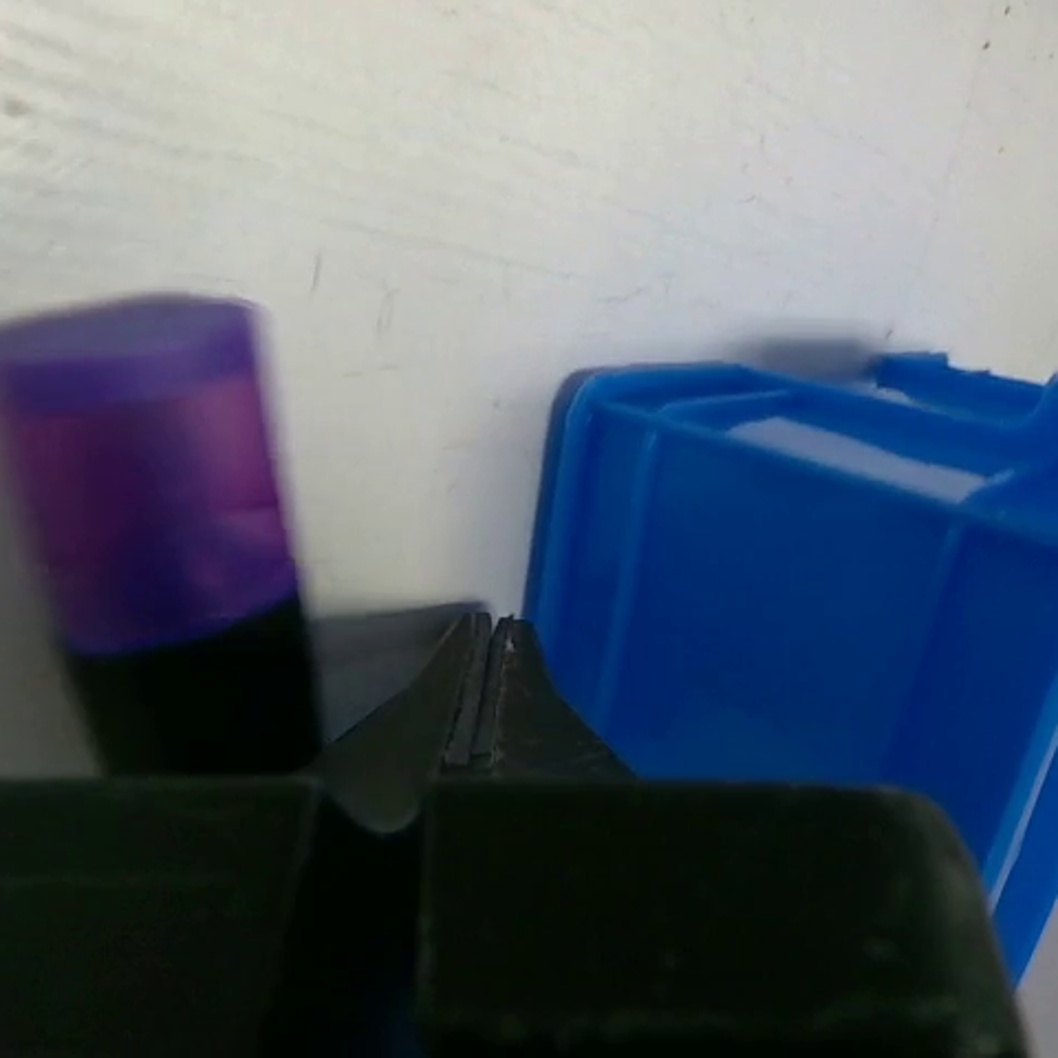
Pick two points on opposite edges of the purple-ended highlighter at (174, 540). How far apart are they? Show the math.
Actual size ≈ 2.9 cm
Opposite edges: (38, 564), (286, 521)
Size in pixels = √((286 - 38)² + (564 - 521)²) = 252 px
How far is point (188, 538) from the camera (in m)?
0.098
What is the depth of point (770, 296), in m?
0.191
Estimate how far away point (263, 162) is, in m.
0.097
